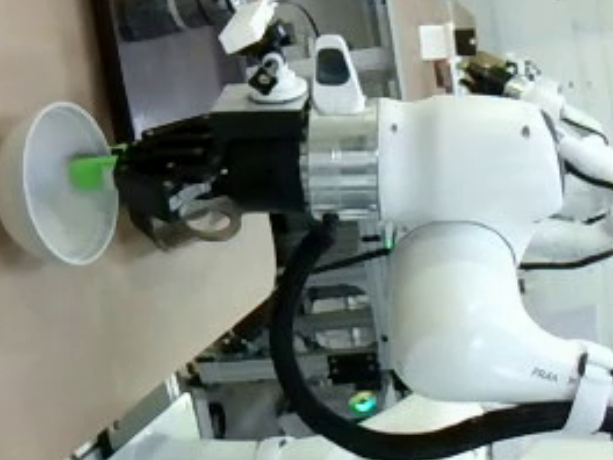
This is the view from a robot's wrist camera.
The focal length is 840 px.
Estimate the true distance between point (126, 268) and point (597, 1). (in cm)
The distance is about 400.1 cm.

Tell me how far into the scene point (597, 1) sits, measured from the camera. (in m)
It's 4.197 m away.

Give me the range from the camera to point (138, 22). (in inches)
It's about 29.2 in away.

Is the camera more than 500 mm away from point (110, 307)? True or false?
True

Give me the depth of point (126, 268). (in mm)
Maybe 814 mm.

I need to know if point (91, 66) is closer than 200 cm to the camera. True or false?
True

